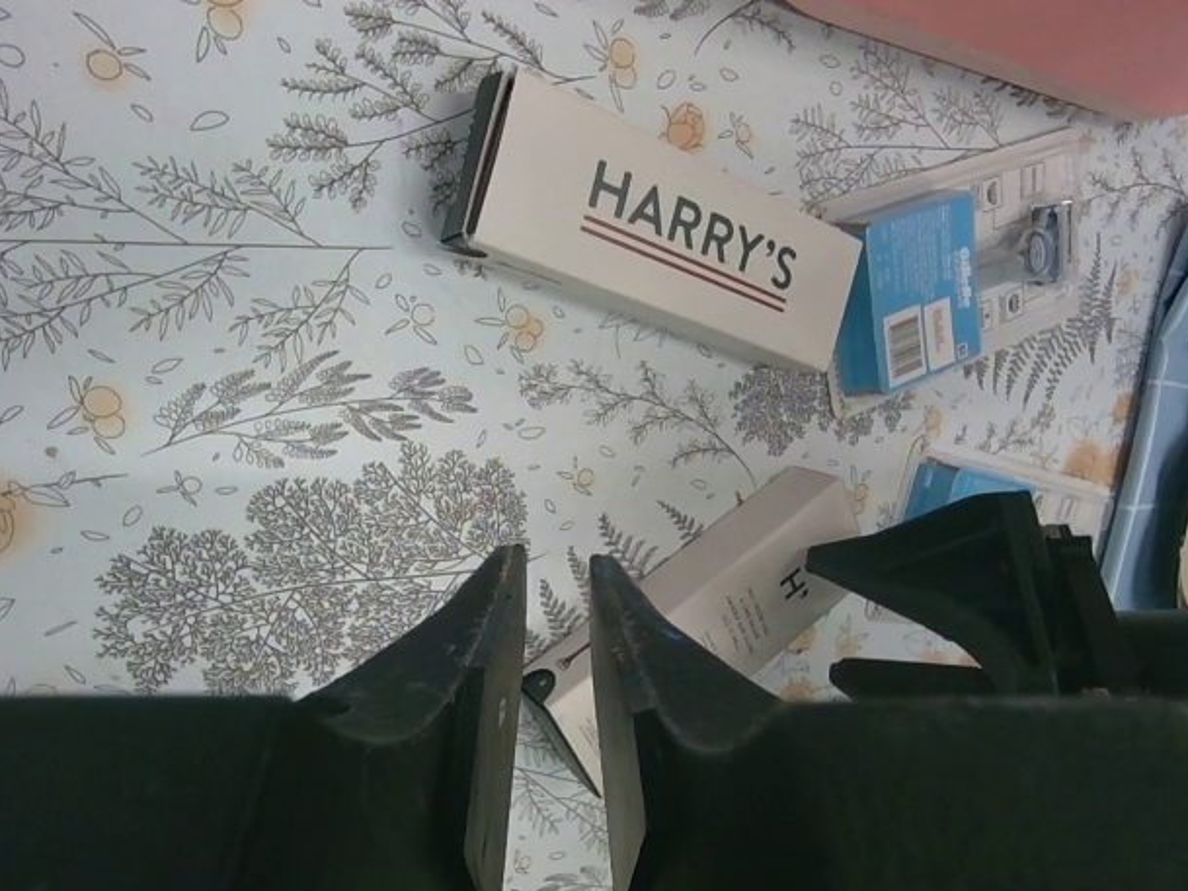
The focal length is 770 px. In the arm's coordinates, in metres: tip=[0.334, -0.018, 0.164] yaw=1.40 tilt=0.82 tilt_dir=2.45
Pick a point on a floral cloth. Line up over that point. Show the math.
Floral cloth: at (250, 418)
Where the gripper would land: (370, 458)
Error right in the image ≈ -0.039 m
Error up in the image ≈ 0.017 m
Image right, in the arm's axes = (cos(yaw), sin(yaw)) = (cos(1.40), sin(1.40)) = (0.170, 0.985)
Image up, in the arm's axes = (-sin(yaw), cos(yaw)) = (-0.985, 0.170)
Move = error right × image right + error up × image up = -0.039 × (0.170, 0.985) + 0.017 × (-0.985, 0.170) = (-0.023, -0.036) m
Target = tip + move = (0.334, -0.018) + (-0.023, -0.036) = (0.311, -0.054) m
Distance to move = √((-0.023)² + (-0.036)²) = 0.043 m
Lined up before moving (within 0.02 m)? 0.043 ≥ 0.02, so no
